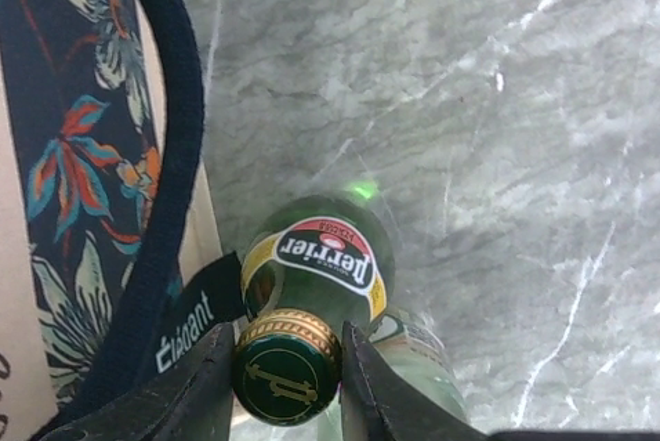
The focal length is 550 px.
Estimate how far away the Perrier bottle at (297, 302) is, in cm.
21.6
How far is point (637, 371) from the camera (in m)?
0.313
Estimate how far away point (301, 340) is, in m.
0.131
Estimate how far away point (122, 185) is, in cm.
21.3
